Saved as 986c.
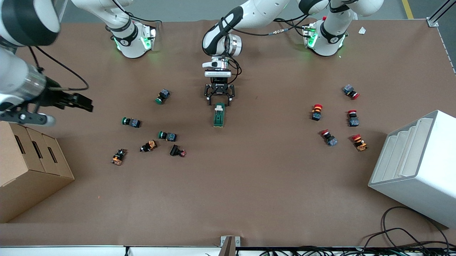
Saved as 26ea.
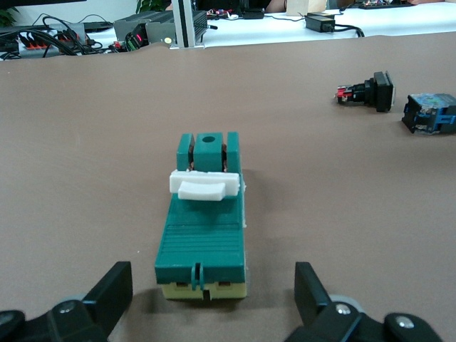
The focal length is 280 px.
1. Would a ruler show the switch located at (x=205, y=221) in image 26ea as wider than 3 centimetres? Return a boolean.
True
